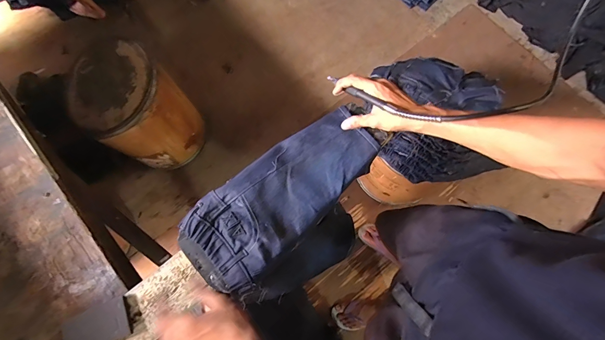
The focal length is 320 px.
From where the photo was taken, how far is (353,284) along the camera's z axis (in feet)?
4.692

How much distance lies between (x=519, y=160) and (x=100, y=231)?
755 mm

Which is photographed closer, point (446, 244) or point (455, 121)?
point (455, 121)

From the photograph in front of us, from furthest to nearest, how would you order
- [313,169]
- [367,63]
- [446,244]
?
[367,63]
[313,169]
[446,244]

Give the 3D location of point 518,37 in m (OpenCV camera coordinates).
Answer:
(1.267, -0.775, 1.898)

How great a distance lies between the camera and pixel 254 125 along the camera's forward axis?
172.0 centimetres

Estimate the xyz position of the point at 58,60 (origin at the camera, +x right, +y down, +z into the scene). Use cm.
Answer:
(-151.9, -68.1, 201.7)

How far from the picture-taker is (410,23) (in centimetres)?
191.9

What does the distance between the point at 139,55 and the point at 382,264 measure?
1.280 m

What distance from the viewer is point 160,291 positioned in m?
0.578

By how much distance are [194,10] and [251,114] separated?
2.776 feet

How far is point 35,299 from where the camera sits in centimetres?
63.6

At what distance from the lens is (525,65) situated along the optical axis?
1835mm

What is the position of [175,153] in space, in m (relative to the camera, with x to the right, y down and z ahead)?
(-0.583, -0.075, 1.485)

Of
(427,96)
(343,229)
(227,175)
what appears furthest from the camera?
(227,175)

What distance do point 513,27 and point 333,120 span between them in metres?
1.862

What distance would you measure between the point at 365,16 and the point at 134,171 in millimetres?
1535

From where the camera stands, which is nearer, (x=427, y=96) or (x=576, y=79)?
(x=427, y=96)

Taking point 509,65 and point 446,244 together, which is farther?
point 509,65

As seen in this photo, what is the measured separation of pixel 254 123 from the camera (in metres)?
1.722

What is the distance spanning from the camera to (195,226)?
58.9 centimetres

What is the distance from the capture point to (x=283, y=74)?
5.838 feet

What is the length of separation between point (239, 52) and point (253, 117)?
412 millimetres
